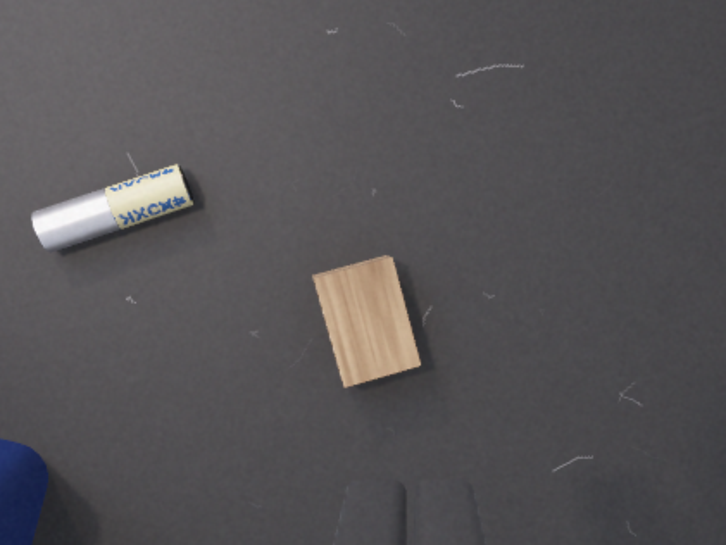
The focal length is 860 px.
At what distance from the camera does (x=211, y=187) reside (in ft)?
0.996

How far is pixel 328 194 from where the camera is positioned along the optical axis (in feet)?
1.009

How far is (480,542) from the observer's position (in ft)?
0.313

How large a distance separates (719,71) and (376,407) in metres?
0.179

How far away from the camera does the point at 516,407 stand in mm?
318

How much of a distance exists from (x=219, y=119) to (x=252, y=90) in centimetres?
1.5

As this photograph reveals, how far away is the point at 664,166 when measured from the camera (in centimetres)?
31.8

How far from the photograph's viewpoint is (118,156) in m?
0.300

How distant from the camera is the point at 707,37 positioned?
317 millimetres

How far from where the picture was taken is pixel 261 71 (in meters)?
0.303

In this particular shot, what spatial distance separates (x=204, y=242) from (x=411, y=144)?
8.1 cm

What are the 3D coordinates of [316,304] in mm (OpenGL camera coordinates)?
(-17, -12, -309)

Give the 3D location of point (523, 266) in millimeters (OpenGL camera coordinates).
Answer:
(59, 2, -315)

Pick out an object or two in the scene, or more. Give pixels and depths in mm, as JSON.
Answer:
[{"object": "battery", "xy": [112, 209], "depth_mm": 287}, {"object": "block", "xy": [366, 319], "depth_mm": 292}]
